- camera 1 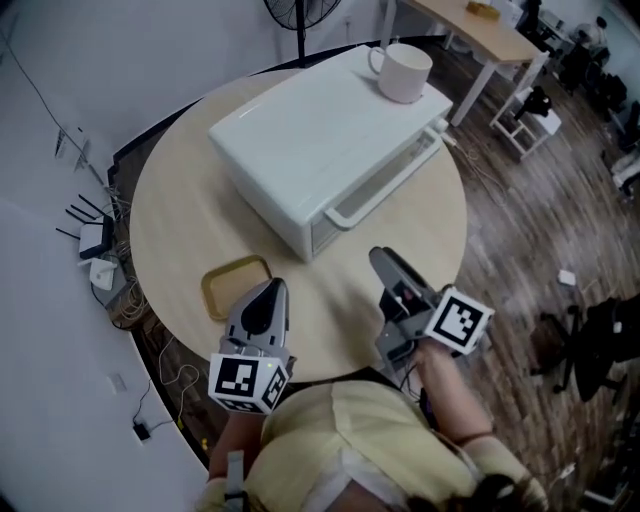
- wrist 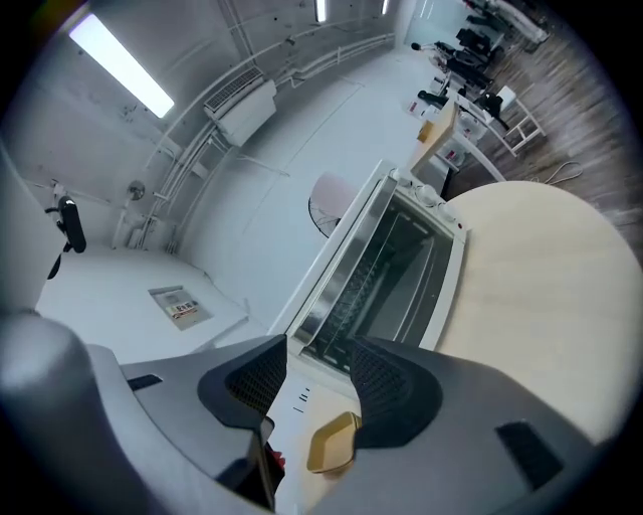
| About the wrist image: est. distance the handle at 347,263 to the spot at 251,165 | 237 centimeters |
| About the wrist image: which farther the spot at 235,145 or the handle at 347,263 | the spot at 235,145 |
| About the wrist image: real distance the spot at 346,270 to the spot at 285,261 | 165 centimeters |
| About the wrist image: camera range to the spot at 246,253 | 180 centimeters |
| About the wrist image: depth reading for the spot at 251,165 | 184 centimeters |
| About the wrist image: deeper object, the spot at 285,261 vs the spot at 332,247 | the spot at 285,261 |
